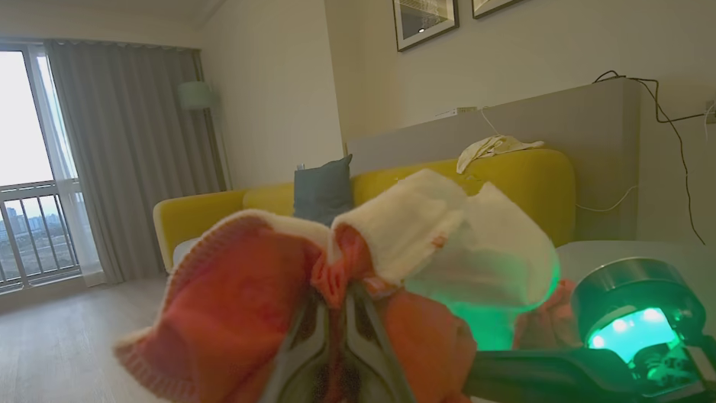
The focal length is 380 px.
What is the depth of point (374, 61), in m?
2.45
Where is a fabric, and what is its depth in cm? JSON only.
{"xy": [143, 149], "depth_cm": 332.6}
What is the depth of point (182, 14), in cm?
332.9
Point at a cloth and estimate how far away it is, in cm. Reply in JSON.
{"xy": [496, 145], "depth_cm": 144.9}
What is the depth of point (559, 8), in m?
1.65
